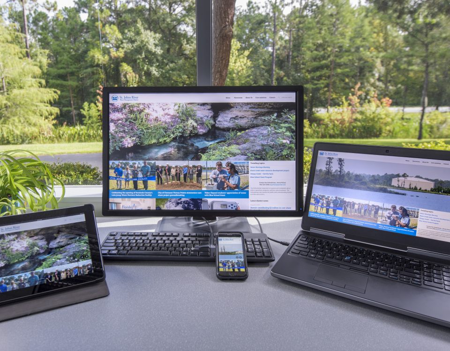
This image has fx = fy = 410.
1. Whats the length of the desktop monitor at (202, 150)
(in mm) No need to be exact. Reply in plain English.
Around 522 mm long.
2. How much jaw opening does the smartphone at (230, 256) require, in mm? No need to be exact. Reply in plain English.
70 mm wide.
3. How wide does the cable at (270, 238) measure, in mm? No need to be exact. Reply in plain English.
My estimate is 5 mm.
